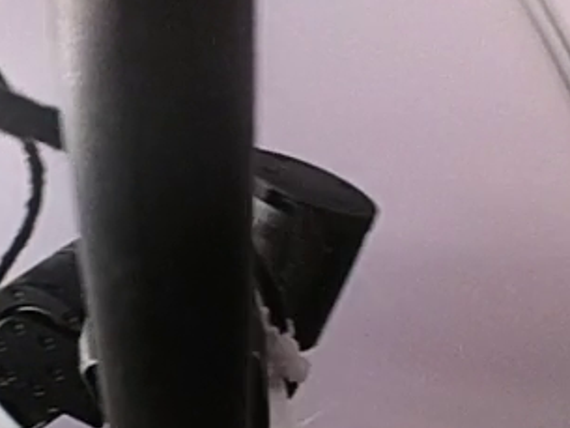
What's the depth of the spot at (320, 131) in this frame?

Roughly 62.9 centimetres

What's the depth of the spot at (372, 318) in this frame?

Roughly 64.3 centimetres

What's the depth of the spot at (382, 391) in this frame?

Roughly 64.6 centimetres

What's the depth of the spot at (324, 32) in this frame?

Roughly 63.1 centimetres

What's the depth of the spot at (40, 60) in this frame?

Roughly 56.2 centimetres

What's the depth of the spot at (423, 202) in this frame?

Roughly 65.7 centimetres

